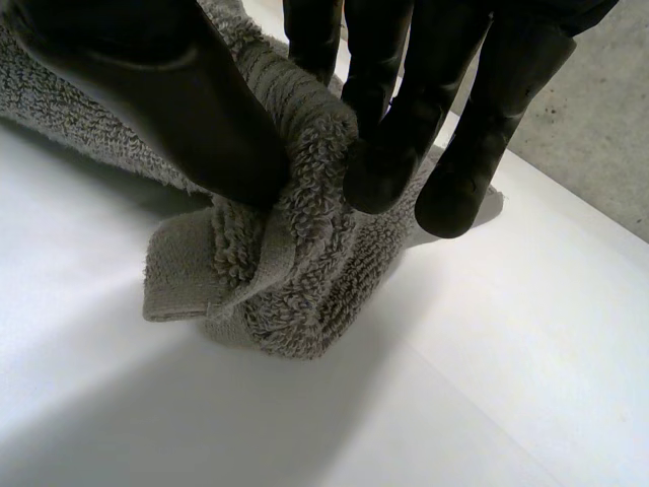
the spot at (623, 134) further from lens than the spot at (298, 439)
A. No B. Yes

B

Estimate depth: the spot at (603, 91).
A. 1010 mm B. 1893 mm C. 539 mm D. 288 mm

C

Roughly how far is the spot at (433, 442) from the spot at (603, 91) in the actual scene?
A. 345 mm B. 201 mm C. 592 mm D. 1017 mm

C

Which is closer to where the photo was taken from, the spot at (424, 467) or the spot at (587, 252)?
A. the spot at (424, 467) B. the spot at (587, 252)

A

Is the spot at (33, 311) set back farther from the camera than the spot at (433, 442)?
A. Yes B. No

B

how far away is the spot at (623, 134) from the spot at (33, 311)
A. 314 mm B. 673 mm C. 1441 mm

B

